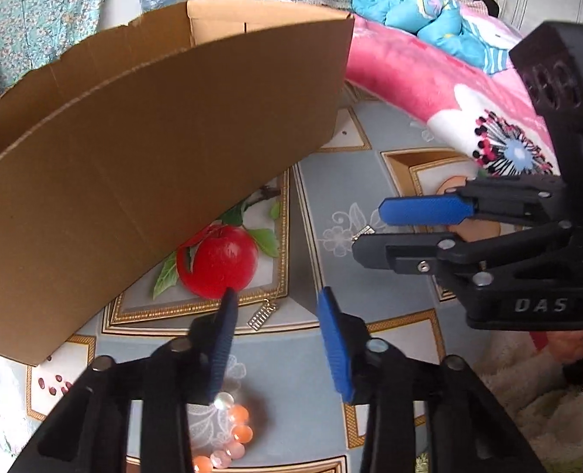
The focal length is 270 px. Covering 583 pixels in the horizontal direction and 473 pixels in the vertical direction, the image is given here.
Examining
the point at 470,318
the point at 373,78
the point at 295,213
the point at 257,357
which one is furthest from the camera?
the point at 373,78

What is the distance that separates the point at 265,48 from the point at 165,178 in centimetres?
7.7

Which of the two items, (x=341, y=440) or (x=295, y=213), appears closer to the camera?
(x=341, y=440)

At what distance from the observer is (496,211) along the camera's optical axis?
120 millimetres

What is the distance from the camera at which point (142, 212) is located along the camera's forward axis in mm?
112

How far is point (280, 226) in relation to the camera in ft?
0.555

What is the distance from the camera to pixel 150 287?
14.0 cm

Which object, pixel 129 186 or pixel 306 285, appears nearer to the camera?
pixel 129 186

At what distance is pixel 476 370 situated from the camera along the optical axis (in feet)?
0.397

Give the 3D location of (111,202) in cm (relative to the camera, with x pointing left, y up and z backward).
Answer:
(7.6, 1.4, -9.3)

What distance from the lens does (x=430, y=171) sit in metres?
0.203

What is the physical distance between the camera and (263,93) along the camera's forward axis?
121mm

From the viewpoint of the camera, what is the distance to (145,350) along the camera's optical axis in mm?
119

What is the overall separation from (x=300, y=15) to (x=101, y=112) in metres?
0.165

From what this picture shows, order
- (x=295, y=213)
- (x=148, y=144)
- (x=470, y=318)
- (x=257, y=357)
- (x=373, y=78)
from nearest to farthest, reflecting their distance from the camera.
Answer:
(x=470, y=318)
(x=148, y=144)
(x=257, y=357)
(x=295, y=213)
(x=373, y=78)

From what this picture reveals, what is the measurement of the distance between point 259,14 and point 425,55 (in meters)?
0.356

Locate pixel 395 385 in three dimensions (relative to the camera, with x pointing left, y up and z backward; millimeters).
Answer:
(-29, -40, -60)

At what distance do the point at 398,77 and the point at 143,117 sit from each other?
0.341 m

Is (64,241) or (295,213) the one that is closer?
(64,241)

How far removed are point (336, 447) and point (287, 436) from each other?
26mm

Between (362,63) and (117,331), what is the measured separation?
1.388 feet

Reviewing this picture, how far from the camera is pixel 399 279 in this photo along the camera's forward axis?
0.505ft

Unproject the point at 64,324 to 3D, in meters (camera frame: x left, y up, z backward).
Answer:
(0.127, -0.051, -0.104)
